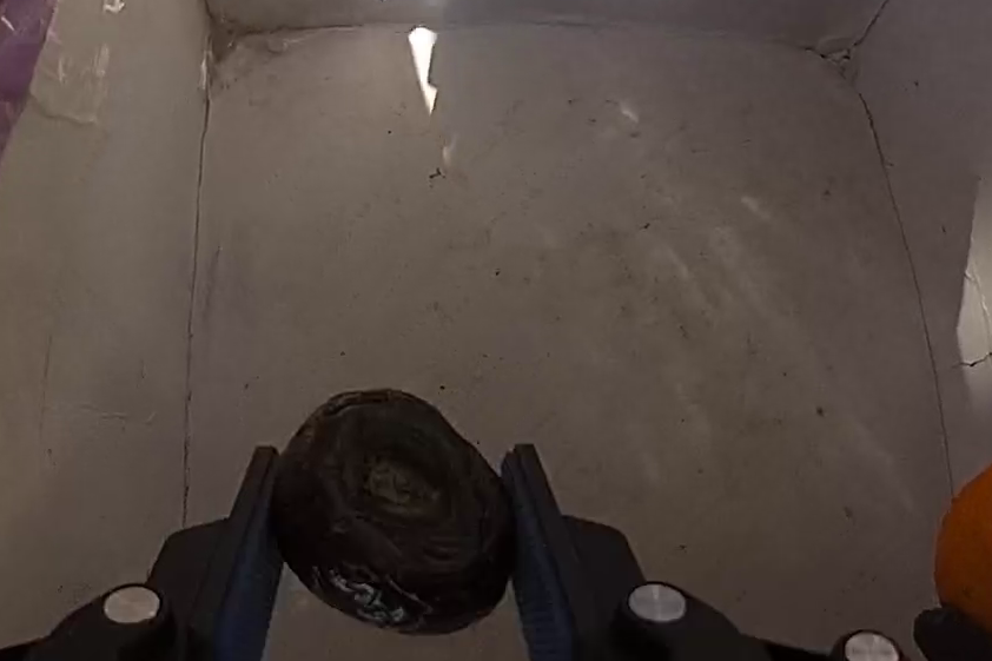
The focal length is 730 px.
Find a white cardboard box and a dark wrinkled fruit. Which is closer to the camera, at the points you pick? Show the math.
White cardboard box: pixel (639, 248), depth ≈ 21.1 cm
Dark wrinkled fruit: pixel (394, 527), depth ≈ 10.1 cm
Compare the depths: 10.1 < 21.1
Closer: dark wrinkled fruit
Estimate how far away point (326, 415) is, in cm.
11.1
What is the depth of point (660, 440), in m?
0.191
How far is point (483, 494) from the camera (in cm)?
10.7
